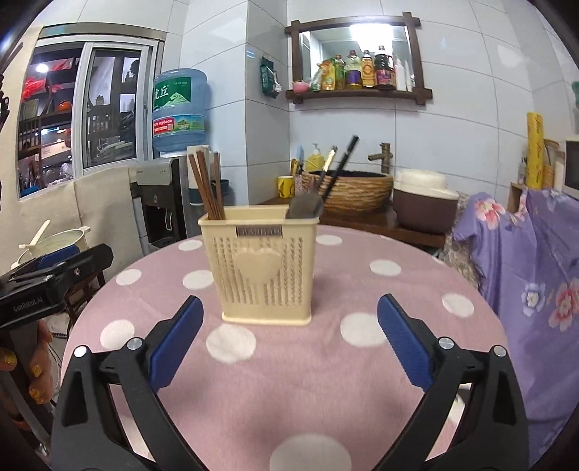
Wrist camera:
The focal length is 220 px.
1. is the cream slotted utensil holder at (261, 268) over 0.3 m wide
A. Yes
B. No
B
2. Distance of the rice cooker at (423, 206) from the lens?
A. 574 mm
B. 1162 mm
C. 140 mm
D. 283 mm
A
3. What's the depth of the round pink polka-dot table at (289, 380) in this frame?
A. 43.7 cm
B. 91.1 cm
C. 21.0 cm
C
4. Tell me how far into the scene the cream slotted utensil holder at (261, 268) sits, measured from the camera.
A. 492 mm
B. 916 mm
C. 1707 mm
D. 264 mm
D
